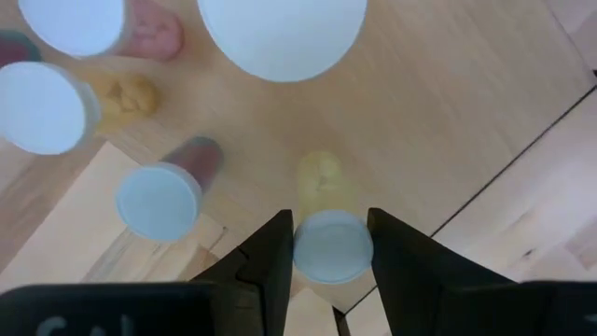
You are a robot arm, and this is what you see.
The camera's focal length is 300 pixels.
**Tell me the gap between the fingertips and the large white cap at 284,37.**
6.4 cm

